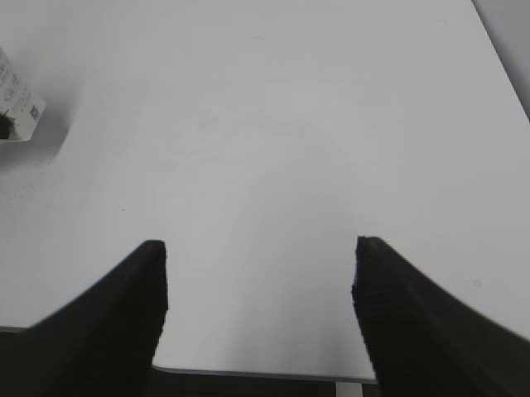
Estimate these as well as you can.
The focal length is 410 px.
(1) Please say if the bottle near 16,102 is on the left or right of the tool.
Solution: Left
(2) From where this photo was taken, how far away is the bottle near 16,102 (mm)?
Solution: 368 mm
